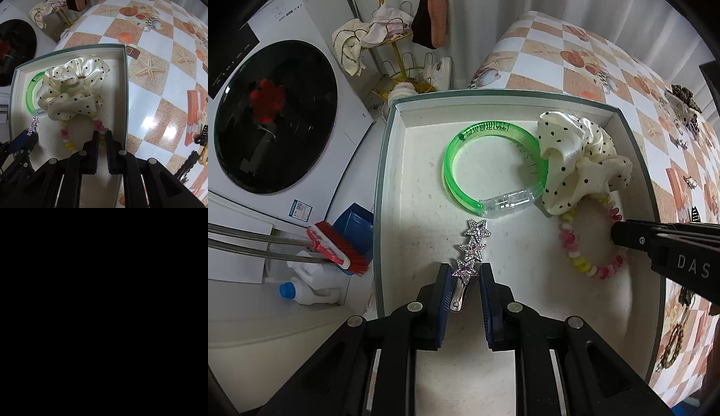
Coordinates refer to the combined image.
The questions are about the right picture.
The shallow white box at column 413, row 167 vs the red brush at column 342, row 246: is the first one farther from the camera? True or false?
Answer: False.
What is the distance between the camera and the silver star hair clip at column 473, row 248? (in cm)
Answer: Somewhere near 13.0 centimetres.
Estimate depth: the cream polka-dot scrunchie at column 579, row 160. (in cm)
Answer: Approximately 10.0 centimetres.
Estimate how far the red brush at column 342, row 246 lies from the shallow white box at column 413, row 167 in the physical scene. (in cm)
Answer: It comes to 60.0 centimetres.
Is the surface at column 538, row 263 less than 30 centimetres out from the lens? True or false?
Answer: True.
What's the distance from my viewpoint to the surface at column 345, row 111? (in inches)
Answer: Roughly 23.8 inches.
